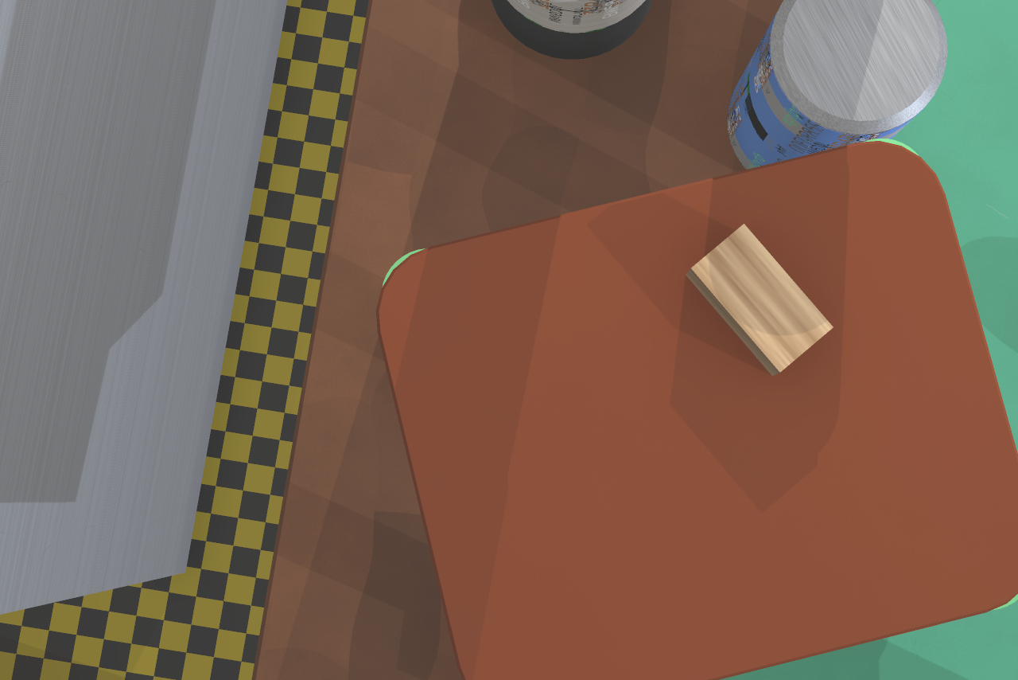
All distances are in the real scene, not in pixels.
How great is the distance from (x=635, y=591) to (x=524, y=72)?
0.303 metres

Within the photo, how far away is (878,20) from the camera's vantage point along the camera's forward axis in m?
0.573

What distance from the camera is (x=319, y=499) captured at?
67.7 centimetres

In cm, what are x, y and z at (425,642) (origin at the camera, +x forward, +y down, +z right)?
(67.1, 13.1, -3.6)

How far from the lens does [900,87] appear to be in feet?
1.871

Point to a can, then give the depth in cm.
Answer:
(836, 76), 57.1 cm

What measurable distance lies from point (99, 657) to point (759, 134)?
40.46 inches

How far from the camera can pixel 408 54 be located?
697 millimetres

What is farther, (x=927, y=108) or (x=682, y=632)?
(x=927, y=108)

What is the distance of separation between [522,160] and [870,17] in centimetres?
17.9

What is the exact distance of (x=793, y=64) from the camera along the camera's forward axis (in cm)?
57.1

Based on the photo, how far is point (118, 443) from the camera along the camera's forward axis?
1.141 m

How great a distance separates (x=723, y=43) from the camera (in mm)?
698

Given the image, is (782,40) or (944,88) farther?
(944,88)

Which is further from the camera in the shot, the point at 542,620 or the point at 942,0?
the point at 942,0

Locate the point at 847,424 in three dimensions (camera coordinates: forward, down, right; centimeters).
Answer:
(47.3, 2.6, 10.3)

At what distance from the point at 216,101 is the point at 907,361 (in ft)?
2.992

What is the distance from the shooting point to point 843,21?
0.573 meters
